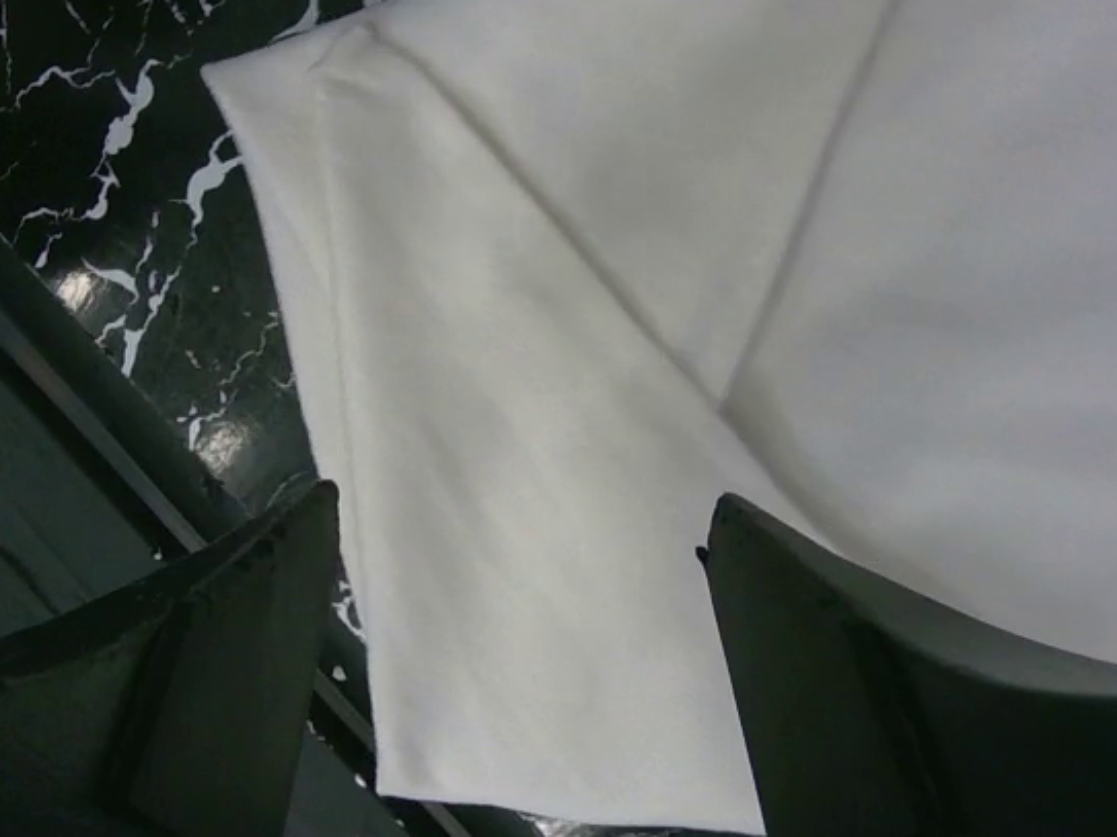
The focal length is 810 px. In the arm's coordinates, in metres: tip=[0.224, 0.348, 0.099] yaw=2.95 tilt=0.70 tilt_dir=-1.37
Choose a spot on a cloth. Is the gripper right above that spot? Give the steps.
Cloth: pixel (690, 202)
Going straight down, the gripper lands at: (609, 408)
Gap right in the picture: about 0.021 m
Gap up in the picture: about 0.056 m
Picture right, in the arm's axes = (cos(yaw), sin(yaw)) = (cos(2.95), sin(2.95)) = (-0.982, 0.190)
Picture up, in the arm's axes = (-sin(yaw), cos(yaw)) = (-0.190, -0.982)
Move = gap right * picture right + gap up * picture up = 0.021 * (-0.982, 0.190) + 0.056 * (-0.190, -0.982) = (-0.031, -0.051) m
Target = tip + move = (0.224, 0.348) + (-0.031, -0.051) = (0.193, 0.297) m
Length of the move = sqrt((-0.031)^2 + (-0.051)^2) = 0.060 m
Lined up (within 0.02 m)? 0.060 >= 0.02, so no
